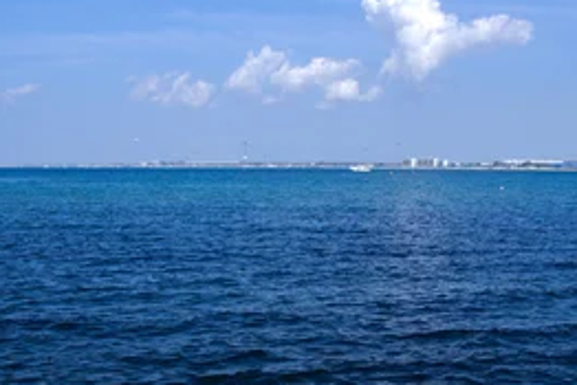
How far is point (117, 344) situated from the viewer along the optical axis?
2880cm

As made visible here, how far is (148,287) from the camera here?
4046 cm

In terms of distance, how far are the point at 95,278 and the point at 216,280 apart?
5.64 metres

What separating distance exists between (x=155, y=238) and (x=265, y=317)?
31525mm

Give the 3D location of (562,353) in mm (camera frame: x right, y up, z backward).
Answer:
(8292, -4896, -28712)

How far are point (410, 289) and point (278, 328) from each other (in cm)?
1086

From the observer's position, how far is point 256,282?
42.4 m

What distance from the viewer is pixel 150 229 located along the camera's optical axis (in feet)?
236

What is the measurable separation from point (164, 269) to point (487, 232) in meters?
33.1

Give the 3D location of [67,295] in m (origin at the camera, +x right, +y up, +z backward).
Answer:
(-9.08, -4.24, -37.92)

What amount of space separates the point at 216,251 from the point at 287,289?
593 inches

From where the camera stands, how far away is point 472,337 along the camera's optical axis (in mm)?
30680

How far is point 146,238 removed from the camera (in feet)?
210

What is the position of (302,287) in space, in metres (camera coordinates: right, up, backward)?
(0.62, -4.19, -41.37)

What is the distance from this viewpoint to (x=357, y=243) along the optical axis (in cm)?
6332

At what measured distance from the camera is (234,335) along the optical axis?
3045cm

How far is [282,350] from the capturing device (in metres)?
28.4
